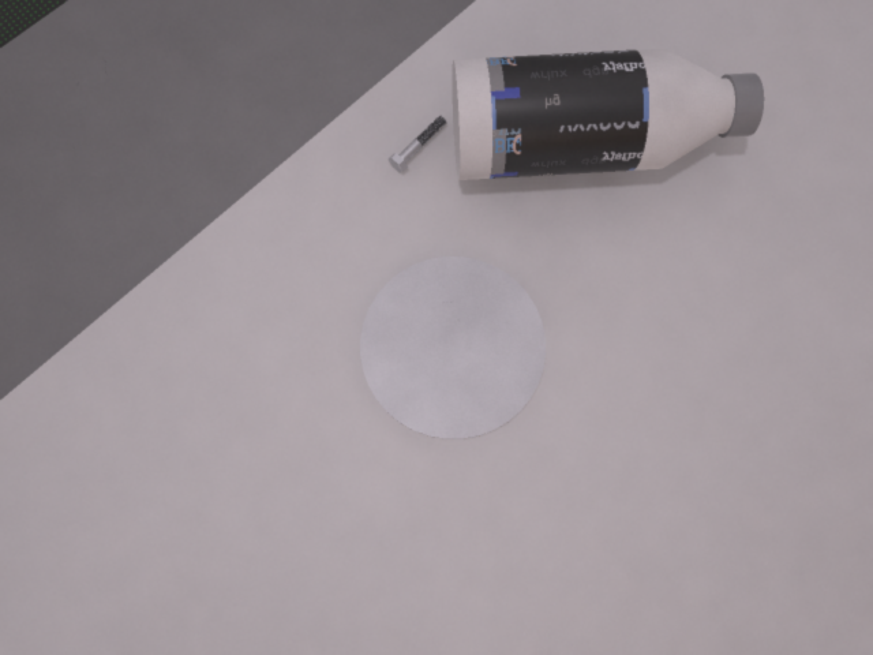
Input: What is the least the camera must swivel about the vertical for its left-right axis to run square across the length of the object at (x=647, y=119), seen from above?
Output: ~87 degrees
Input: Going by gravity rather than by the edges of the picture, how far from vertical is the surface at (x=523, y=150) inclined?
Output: ~30 degrees
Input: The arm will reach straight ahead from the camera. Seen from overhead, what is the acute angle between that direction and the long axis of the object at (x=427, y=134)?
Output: ~44 degrees
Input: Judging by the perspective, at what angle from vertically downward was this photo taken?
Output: ~12 degrees
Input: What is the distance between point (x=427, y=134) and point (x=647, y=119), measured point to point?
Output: ~112 millimetres
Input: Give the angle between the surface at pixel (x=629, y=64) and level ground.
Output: ~20 degrees
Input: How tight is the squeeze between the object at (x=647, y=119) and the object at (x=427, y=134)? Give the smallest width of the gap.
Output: ~3 millimetres
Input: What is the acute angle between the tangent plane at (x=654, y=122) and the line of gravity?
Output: ~51 degrees
